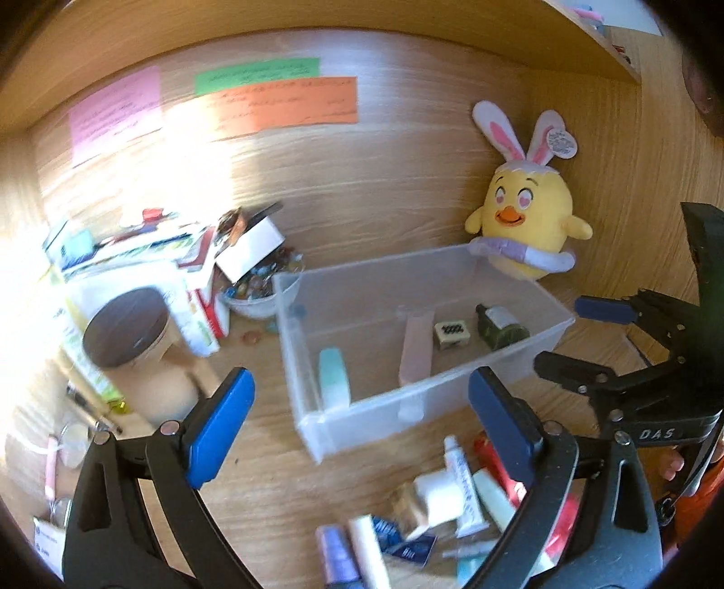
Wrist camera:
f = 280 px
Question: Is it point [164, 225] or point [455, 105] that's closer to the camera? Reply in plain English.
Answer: Point [164, 225] is closer.

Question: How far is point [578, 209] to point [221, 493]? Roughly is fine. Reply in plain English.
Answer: About 564 millimetres, straight-line.

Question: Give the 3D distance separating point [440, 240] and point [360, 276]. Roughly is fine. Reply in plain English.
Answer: Around 220 millimetres.

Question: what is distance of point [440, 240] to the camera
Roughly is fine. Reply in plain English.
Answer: 452 millimetres, roughly.

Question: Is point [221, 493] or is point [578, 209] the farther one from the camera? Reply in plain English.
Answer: Point [578, 209] sits farther back.

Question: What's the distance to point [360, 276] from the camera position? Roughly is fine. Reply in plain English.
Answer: 293 millimetres, roughly.

